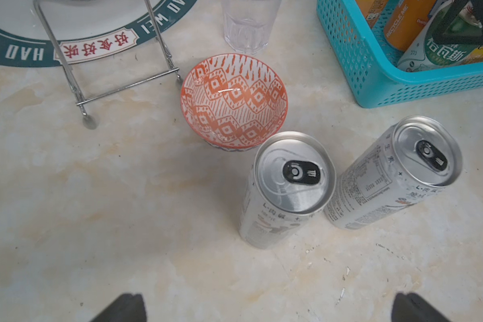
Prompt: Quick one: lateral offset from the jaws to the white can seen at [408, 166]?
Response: right: 10.2 cm

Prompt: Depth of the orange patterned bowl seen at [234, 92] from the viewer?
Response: about 33.6 cm

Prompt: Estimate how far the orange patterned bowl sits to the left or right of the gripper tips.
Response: left: 3.3 cm

